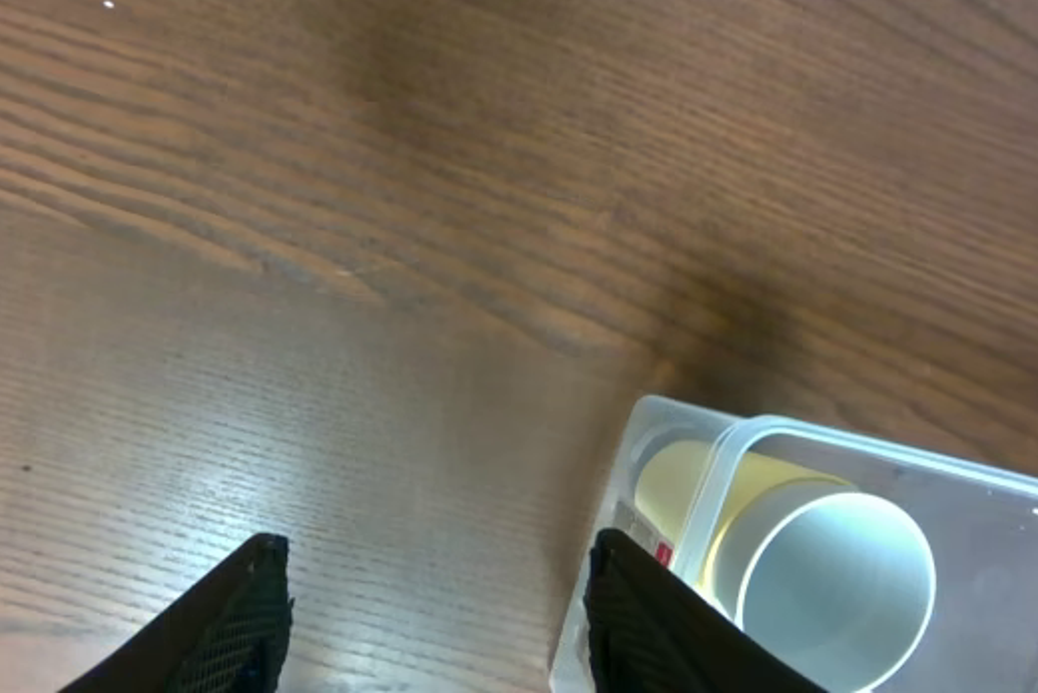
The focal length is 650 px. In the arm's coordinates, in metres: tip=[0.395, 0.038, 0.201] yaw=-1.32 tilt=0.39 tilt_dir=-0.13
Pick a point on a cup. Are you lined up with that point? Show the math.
Cup: at (821, 560)
Where the gripper would land: (354, 366)
Offset right in the image ≈ 0.182 m
Offset up in the image ≈ -0.069 m
Image right, in the arm's axes = (cos(yaw), sin(yaw)) = (cos(-1.32), sin(-1.32)) = (0.248, -0.969)
Image up, in the arm's axes = (-sin(yaw), cos(yaw)) = (0.969, 0.248)
Move = offset right × image right + offset up × image up = 0.182 × (0.248, -0.969) + (-0.069) × (0.969, 0.248) = (-0.022, -0.193) m
New position = tip + move = (0.395, 0.038) + (-0.022, -0.193) = (0.373, -0.155) m
Length of the move = √((-0.022)² + (-0.193)²) = 0.194 m
Lined up (within 0.02 m)? 0.194 ≥ 0.02, so no
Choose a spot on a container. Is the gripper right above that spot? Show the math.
Container: at (981, 510)
Where the gripper would land: (354, 366)
Offset right in the image ≈ 0.347 m
Offset up in the image ≈ -0.086 m
Image right, in the arm's axes = (cos(yaw), sin(yaw)) = (cos(-1.32), sin(-1.32)) = (0.248, -0.969)
Image up, in the arm's axes = (-sin(yaw), cos(yaw)) = (0.969, 0.248)
Move = offset right × image right + offset up × image up = 0.347 × (0.248, -0.969) + (-0.086) × (0.969, 0.248) = (0.003, -0.358) m
New position = tip + move = (0.395, 0.038) + (0.003, -0.358) = (0.398, -0.320) m
Length of the move = √(0.003² + (-0.358)²) = 0.358 m
Lined up (within 0.02 m)? 0.358 ≥ 0.02, so no
